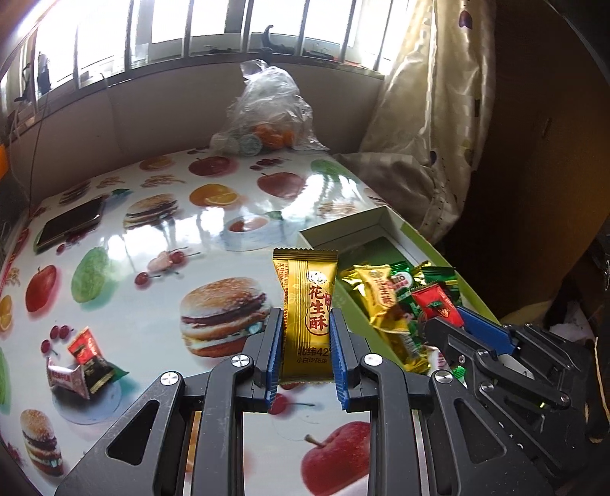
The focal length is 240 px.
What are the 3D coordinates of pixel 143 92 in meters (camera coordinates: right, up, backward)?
(-0.352, 0.359, -0.328)

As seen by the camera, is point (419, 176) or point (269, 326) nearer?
point (269, 326)

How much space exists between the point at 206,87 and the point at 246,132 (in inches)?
6.71

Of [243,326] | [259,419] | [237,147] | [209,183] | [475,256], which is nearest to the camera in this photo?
[259,419]

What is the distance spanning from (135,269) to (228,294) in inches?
4.90

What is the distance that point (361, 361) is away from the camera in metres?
0.08

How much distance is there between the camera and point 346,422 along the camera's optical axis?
160mm

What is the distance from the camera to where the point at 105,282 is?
20.7cm

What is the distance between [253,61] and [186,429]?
511mm

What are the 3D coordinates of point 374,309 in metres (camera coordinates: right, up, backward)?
(0.063, -0.047, -0.198)

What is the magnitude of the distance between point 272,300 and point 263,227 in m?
0.11

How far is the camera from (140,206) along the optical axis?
30.2 cm

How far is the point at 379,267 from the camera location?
0.23 meters

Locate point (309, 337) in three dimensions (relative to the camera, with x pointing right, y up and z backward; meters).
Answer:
(0.003, -0.039, -0.107)

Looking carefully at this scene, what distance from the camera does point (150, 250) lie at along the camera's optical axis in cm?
25.1

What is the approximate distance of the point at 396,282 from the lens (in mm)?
242

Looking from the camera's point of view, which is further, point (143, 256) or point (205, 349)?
point (143, 256)

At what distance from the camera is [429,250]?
0.27 meters

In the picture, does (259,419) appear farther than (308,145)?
No

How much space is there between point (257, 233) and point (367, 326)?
178mm

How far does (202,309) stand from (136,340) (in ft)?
0.26

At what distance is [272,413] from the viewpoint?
16.0cm

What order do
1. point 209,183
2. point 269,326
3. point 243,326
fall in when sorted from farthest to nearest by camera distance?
point 209,183 > point 243,326 > point 269,326
